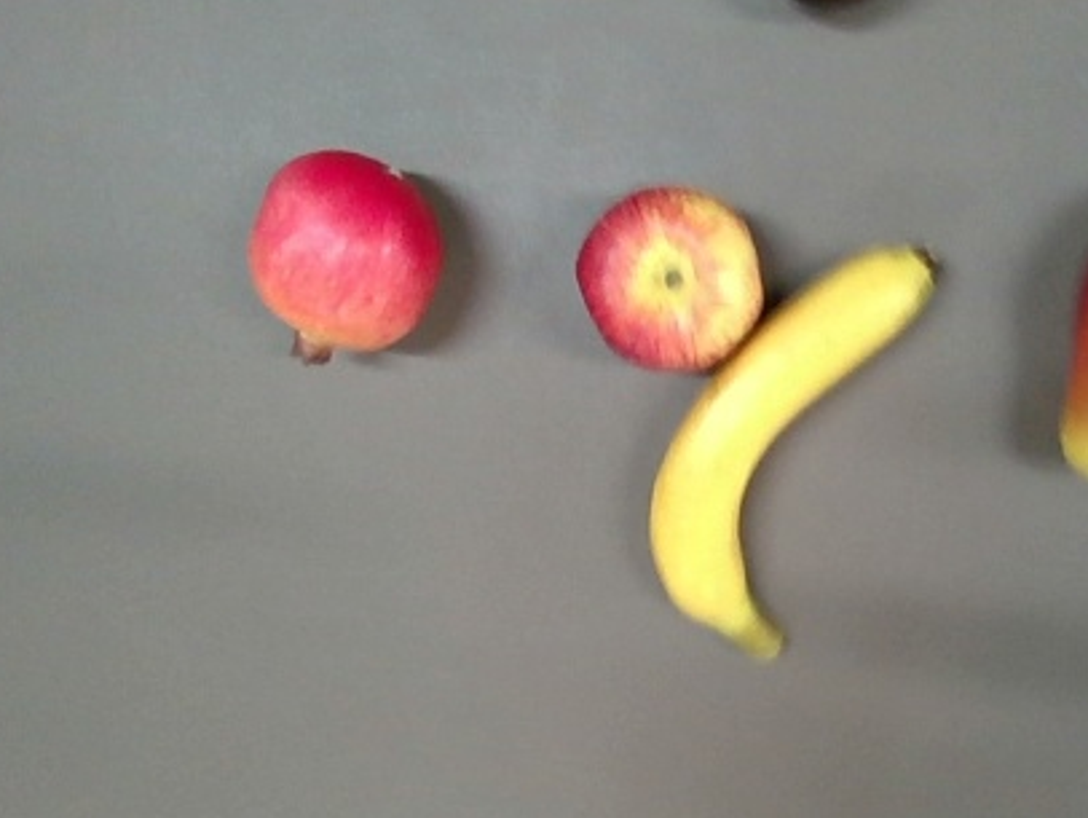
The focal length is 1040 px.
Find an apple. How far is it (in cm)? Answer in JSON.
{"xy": [671, 274], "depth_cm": 39.5}
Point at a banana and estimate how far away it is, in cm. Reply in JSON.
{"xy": [826, 328], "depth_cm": 41.9}
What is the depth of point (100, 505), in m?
0.510
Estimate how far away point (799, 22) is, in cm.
42.7
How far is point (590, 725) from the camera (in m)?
0.512
